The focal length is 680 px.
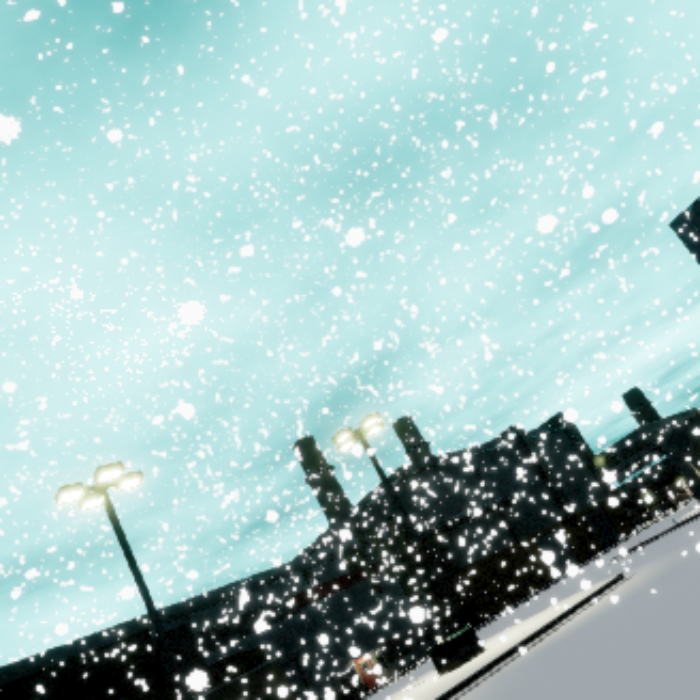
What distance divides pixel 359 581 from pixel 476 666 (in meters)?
34.9

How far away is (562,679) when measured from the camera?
10939mm

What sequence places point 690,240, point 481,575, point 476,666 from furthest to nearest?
point 481,575 > point 690,240 > point 476,666

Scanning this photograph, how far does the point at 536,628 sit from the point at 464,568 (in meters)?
40.6

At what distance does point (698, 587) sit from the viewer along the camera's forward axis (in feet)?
41.2

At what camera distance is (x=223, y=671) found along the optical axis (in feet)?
104

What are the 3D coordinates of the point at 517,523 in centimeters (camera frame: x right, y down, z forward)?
(1731, 1825, 6722)

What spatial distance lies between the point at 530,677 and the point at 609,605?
21.1 ft

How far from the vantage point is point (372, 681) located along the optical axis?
4719cm

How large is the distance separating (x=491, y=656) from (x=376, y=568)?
3556 cm

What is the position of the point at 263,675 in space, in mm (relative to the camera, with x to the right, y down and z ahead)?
(-3649, 14038, 27774)

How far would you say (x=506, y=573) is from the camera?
61965mm

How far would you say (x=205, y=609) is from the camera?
146 ft

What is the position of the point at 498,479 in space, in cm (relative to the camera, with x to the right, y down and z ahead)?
(1583, 1412, 7005)

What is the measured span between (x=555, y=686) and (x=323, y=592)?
41674mm

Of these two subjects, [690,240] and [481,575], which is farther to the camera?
[481,575]

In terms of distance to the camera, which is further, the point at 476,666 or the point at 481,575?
the point at 481,575

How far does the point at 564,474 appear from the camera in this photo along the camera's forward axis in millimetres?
77049

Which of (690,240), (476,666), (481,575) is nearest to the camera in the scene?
(476,666)

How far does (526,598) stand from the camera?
2253 inches

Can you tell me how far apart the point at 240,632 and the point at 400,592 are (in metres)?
14.6

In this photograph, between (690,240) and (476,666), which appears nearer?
(476,666)

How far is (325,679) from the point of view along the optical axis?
45441 mm
